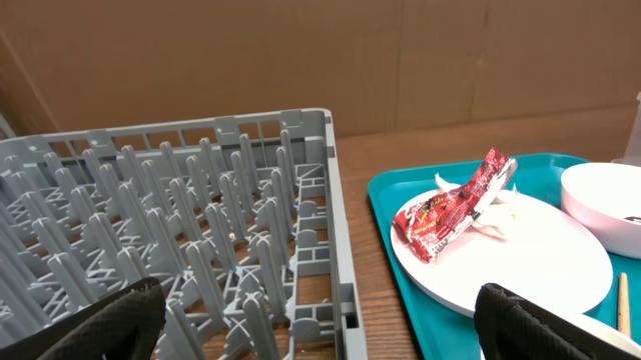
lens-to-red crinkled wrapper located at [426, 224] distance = 0.33 m
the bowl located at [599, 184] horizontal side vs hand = right
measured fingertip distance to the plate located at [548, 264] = 0.30 m
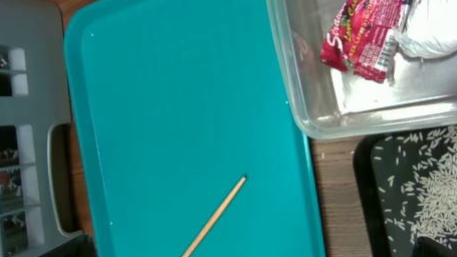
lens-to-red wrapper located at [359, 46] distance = 0.27 m
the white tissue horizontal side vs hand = right
